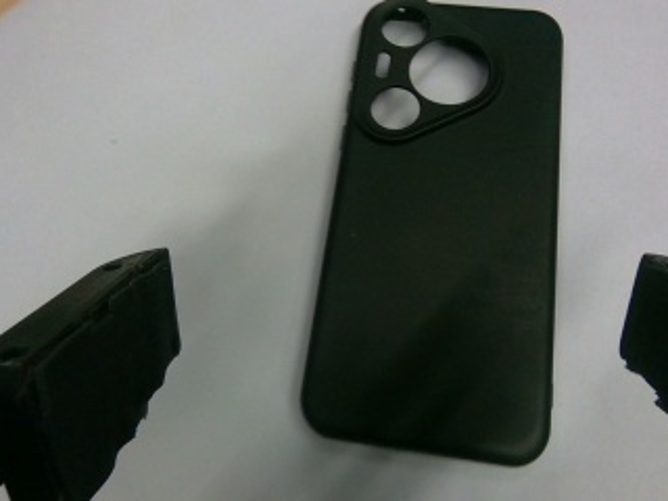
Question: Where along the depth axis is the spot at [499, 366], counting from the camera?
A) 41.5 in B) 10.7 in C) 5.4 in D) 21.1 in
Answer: C) 5.4 in

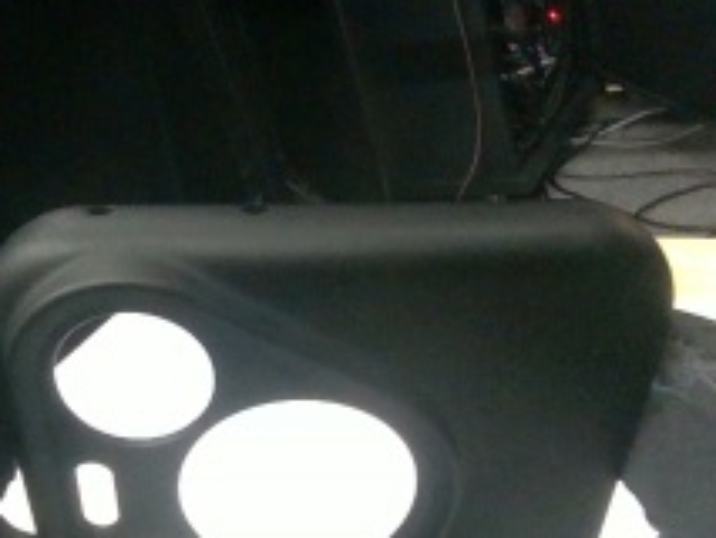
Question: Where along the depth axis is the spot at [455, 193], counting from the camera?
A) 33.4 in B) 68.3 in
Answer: B) 68.3 in

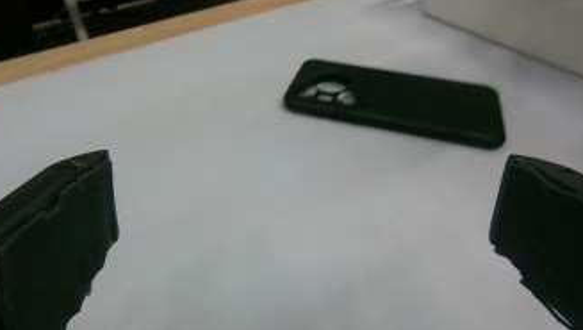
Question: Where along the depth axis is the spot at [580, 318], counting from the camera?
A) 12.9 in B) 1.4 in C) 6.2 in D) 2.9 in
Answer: D) 2.9 in

